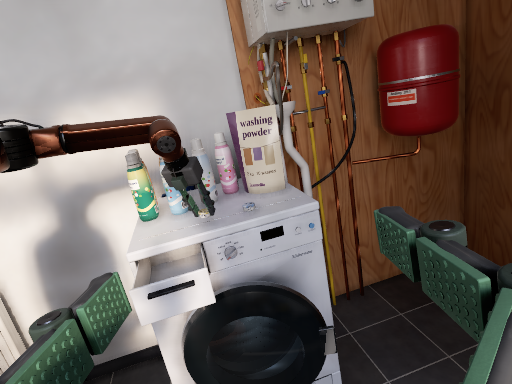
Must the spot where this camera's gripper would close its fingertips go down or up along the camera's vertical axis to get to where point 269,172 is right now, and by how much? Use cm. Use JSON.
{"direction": "up", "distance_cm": 10.9}

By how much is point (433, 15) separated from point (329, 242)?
50.73 inches

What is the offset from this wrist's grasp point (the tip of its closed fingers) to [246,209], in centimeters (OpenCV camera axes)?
(-2.7, 2.0, 84.5)

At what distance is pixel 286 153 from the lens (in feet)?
5.094

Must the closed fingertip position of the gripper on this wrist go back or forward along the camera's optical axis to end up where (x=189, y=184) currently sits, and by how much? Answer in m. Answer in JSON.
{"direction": "forward", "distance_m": 0.690}

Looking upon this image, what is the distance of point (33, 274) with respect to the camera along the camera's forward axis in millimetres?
1403

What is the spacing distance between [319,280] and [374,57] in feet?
3.771

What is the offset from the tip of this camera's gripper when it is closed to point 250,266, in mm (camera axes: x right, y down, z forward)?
(-14, 201, 825)

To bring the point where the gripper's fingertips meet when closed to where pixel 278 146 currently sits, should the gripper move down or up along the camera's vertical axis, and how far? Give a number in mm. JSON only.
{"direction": "up", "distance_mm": 203}

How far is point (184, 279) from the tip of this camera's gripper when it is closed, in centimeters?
65.1

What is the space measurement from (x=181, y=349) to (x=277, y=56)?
1254 mm

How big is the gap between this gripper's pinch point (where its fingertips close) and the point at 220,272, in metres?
0.839

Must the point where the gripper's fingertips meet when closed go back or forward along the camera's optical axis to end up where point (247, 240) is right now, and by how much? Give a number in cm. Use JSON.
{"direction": "forward", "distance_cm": 79.2}

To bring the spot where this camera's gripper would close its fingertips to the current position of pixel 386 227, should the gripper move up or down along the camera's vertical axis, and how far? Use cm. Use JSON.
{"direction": "up", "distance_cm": 2.0}

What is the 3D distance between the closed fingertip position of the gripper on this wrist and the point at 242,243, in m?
0.800

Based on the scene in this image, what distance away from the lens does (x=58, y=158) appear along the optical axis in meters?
1.316

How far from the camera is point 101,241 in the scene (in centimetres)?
144.4

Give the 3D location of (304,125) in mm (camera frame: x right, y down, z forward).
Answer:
(241, -331, 1541)

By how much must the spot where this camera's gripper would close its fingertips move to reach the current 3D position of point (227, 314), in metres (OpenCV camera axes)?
(-0.079, 0.319, 0.736)

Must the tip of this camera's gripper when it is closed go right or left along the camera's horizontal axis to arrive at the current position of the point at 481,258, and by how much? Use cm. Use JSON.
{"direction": "right", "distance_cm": 7.7}
